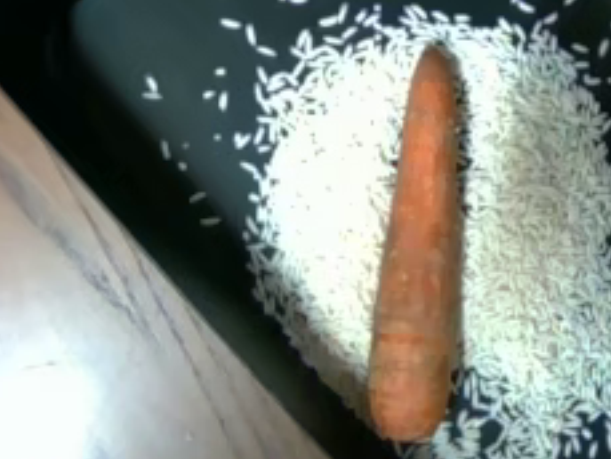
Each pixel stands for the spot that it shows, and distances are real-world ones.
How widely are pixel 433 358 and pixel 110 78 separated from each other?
14.2 centimetres

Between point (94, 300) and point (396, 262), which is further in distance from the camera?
point (94, 300)

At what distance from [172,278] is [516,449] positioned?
0.133 m

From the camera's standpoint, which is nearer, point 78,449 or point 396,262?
point 396,262

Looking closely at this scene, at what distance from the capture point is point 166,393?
310 mm

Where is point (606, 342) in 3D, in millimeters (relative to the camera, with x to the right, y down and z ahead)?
(109, 41, 300)

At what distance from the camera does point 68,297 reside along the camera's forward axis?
12.20 inches

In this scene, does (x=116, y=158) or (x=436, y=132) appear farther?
(x=116, y=158)

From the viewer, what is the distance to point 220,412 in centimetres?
31.0

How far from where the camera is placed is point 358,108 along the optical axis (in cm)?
30.0

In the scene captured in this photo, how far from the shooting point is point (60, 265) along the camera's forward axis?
310 mm

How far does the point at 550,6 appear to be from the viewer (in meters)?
0.297

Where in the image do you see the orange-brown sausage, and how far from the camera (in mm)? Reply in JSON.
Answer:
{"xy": [414, 244], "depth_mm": 280}

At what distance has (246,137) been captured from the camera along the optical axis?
11.91 inches

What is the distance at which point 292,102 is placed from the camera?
0.989ft

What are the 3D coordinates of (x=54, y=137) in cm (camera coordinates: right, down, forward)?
(-7.7, -2.9, 29.3)

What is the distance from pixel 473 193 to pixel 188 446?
0.430 ft

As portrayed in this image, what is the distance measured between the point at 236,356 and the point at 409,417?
59mm
